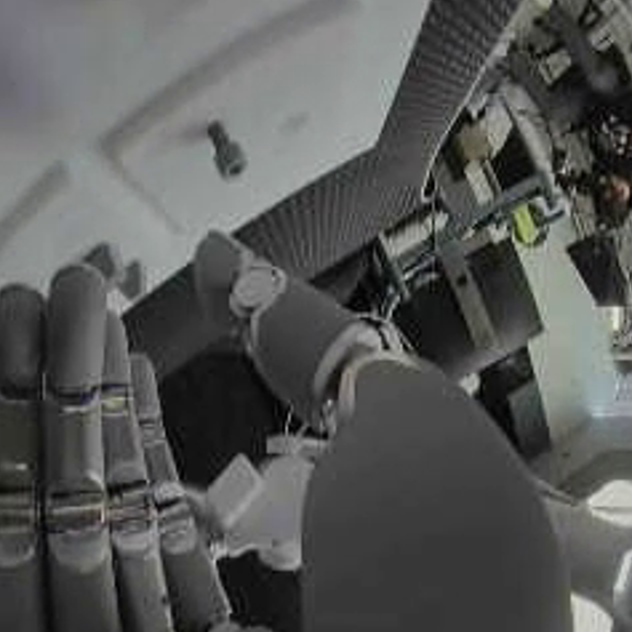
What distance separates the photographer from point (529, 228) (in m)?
1.33

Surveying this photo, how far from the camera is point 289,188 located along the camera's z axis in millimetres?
282

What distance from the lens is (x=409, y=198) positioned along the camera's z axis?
55.2cm

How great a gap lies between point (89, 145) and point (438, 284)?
136.3cm

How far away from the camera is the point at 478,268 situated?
4.498 feet

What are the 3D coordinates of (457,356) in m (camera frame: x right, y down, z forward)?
(0.527, 0.100, 1.304)

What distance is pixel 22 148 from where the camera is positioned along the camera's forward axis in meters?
0.09

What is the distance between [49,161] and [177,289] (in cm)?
23.7

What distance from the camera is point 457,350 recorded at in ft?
4.28

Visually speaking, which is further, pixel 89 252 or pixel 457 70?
pixel 457 70

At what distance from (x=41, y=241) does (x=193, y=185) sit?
0.08 meters

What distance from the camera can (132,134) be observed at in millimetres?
128

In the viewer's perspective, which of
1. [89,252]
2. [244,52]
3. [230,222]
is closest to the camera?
[244,52]

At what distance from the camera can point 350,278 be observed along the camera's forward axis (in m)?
1.55

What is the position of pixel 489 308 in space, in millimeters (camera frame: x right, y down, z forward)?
(666, -49, 1334)

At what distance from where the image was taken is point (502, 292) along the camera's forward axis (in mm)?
1319

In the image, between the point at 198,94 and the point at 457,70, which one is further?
the point at 457,70

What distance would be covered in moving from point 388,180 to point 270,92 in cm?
28.2

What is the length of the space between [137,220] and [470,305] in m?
1.30

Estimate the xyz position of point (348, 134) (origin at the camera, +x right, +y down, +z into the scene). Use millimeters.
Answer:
(25, -104, 254)

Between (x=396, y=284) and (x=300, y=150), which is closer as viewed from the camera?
(x=300, y=150)

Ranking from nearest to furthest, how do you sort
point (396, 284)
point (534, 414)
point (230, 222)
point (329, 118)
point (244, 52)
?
point (244, 52) → point (329, 118) → point (230, 222) → point (396, 284) → point (534, 414)

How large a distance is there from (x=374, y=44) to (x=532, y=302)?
1.35 meters
